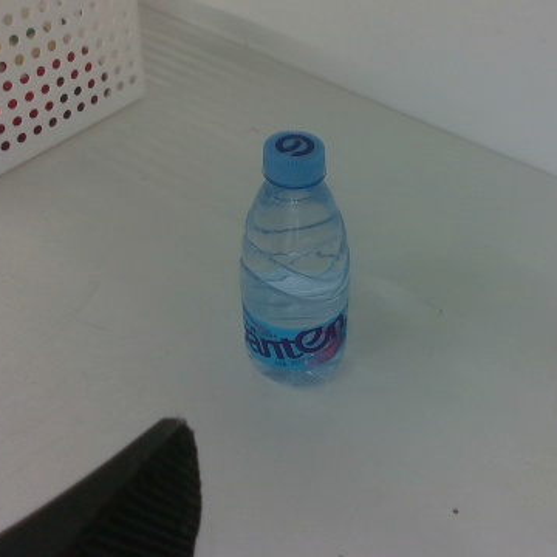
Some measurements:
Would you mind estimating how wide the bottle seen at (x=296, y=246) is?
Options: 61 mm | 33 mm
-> 61 mm
